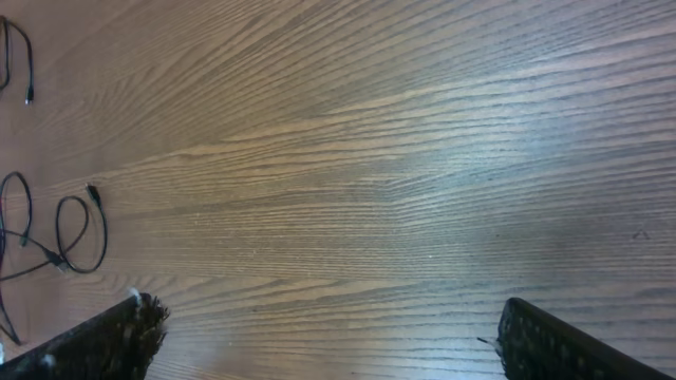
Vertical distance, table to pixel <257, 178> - 0 inches
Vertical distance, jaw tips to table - 8 inches
